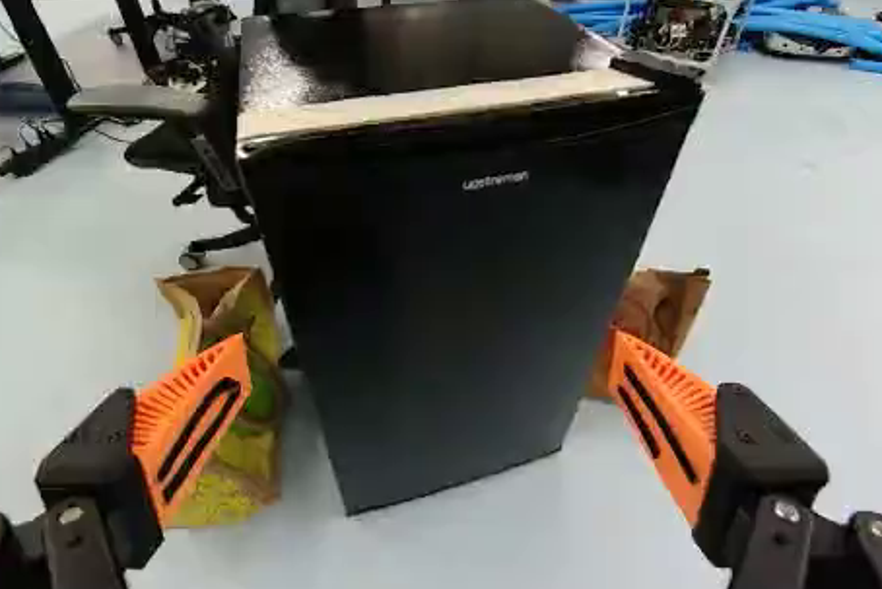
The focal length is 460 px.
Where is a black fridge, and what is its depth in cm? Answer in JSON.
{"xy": [455, 168], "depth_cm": 44.3}
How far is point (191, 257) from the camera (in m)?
1.43
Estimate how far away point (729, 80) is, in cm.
252.5
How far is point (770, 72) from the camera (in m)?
2.63
